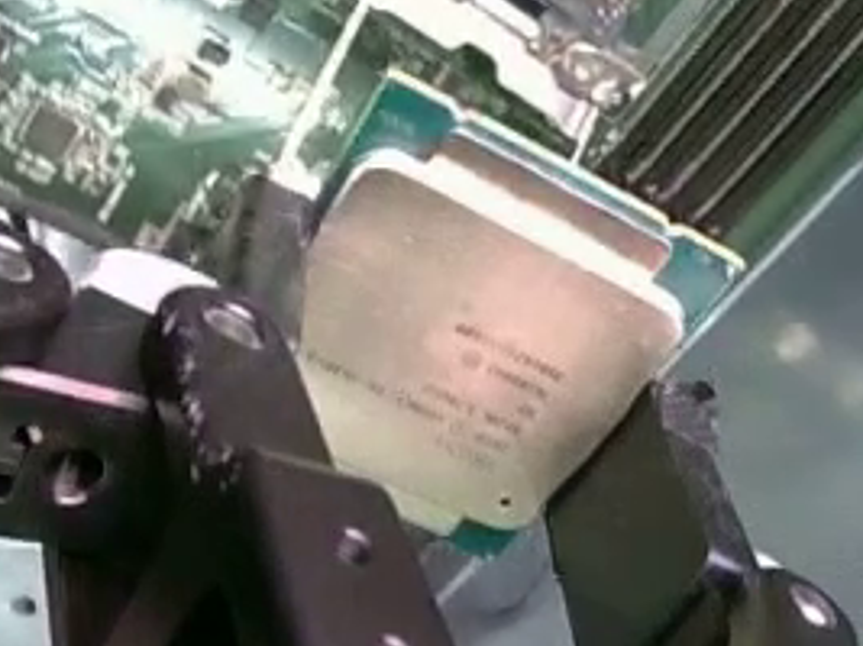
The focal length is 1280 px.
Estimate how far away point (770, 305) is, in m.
0.31
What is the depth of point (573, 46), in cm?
29.2
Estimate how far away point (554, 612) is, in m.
0.33
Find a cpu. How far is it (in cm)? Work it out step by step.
Location: (489, 337)
Endpoints: (305, 240), (626, 415)
Size in pixels = √((626 - 305)² + (415 - 240)²) = 366 px
Real size ≈ 4.3 cm
Distance = focal length · real size / size in pixels = 1280 · 4.3 / 366 = 15.0 cm
